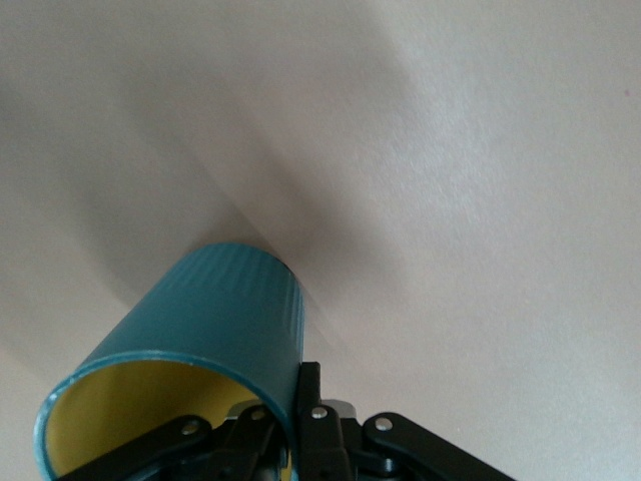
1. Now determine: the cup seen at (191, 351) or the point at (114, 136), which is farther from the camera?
the point at (114, 136)
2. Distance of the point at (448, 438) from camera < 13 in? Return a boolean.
true
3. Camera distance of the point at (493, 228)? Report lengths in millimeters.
186 mm
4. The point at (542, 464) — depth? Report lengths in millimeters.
244 mm
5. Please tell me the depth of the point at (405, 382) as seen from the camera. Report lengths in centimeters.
22.4 cm
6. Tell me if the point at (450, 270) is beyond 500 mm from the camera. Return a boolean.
false
